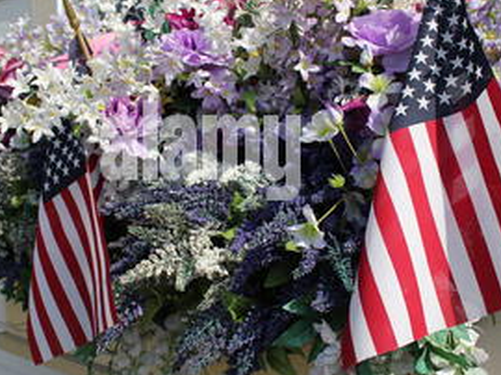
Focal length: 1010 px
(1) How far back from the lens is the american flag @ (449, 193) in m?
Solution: Depth: 1.06m.
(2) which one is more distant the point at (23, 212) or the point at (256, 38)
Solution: The point at (23, 212), I'd say.
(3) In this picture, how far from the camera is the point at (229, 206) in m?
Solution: Close to 1.25m.
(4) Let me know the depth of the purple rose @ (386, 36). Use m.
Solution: Approximately 1.15m.
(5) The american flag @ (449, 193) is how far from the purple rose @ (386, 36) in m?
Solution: roughly 0.21m
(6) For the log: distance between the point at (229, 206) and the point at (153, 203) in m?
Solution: I'd say 0.11m.
